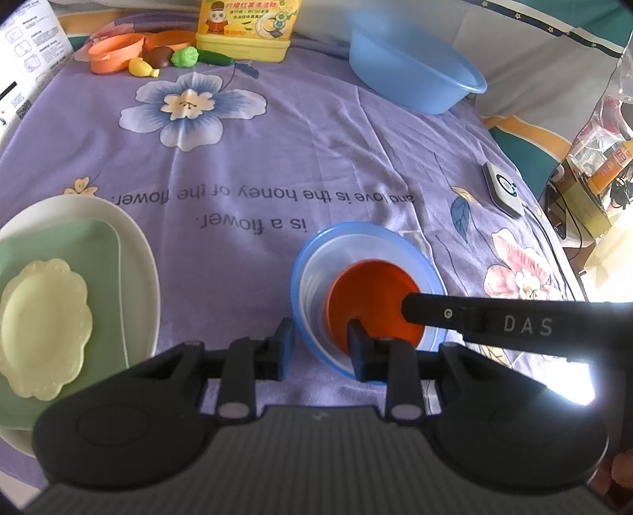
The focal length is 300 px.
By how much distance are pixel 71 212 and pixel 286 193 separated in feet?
0.59

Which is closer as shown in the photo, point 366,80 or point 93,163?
point 93,163

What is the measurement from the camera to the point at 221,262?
194mm

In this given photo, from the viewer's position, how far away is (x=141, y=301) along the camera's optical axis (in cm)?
14.7

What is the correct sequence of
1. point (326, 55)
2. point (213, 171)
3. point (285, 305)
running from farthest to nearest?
point (326, 55), point (213, 171), point (285, 305)

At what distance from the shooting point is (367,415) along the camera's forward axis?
2.33 inches

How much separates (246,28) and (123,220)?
34.4cm

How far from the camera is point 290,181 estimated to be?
0.26m

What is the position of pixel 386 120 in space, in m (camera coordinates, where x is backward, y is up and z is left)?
(-0.374, 0.187, -0.095)

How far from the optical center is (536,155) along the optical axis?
49.9 centimetres

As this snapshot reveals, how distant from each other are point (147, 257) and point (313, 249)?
103mm

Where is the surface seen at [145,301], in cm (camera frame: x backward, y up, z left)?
(-14.7, -2.7, 10.0)

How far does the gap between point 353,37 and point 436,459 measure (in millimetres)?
523

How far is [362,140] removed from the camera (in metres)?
0.33

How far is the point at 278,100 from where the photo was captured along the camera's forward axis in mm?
327

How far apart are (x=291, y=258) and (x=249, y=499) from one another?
0.18 m

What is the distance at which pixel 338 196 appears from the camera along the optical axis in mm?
264

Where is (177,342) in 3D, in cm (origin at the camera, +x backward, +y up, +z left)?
(-15.9, -5.4, 8.6)

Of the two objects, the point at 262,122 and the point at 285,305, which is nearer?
the point at 285,305

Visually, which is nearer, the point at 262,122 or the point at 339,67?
the point at 262,122

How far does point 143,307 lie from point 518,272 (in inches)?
14.37

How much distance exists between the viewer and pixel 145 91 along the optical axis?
27.8 cm

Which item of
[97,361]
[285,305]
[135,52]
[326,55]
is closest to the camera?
[97,361]
